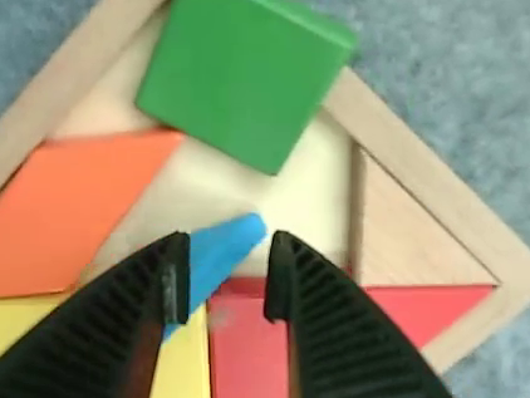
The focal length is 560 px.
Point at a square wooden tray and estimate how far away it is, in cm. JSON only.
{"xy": [65, 62], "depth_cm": 12.2}
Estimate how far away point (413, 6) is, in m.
0.12
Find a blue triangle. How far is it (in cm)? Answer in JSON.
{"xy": [221, 246], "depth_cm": 12.7}
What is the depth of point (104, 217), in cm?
13.1
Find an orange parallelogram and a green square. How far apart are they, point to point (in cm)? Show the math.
Orange parallelogram: at (60, 214), depth ~ 13.1 cm
Green square: at (243, 62), depth ~ 11.4 cm
Offset across the image ~ 5.3 cm
Depth offset = 13.1 - 11.4 = 1.7 cm
Distance = sqrt(offset across the image**2 + depth offset**2) = sqrt(5.3**2 + 1.7**2) = 5.6 cm
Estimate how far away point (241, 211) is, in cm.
13.7
